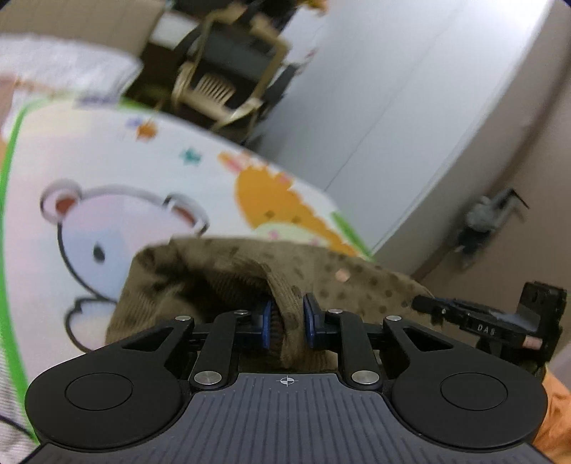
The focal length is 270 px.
the point at [418, 50] depth estimate = 84.1 cm
the point at [109, 153] depth estimate = 31.8 cm
true distance the point at [418, 50] to the point at [312, 32] = 86.0 cm
depth of the point at [469, 210] = 101.7 cm
true distance the point at [469, 210] to the point at [88, 329] = 132.8 cm
point-to-point distance the point at [299, 321]–the point at [109, 153] = 36.9 cm
camera range to the point at [312, 32] = 137.6 cm
camera depth of the point at [88, 329] = 15.5 cm
